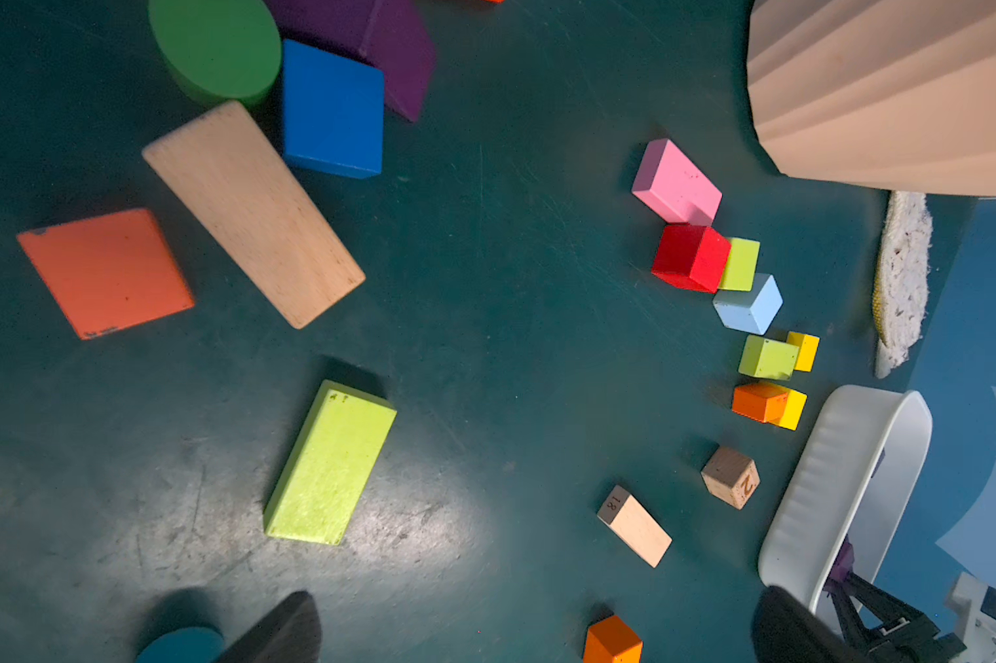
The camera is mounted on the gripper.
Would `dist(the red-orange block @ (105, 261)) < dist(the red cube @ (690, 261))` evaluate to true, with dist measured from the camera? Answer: yes
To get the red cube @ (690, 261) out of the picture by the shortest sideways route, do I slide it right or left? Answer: right
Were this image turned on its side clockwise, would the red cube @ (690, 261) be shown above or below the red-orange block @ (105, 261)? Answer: below
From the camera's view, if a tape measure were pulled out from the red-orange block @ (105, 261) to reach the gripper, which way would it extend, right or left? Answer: right
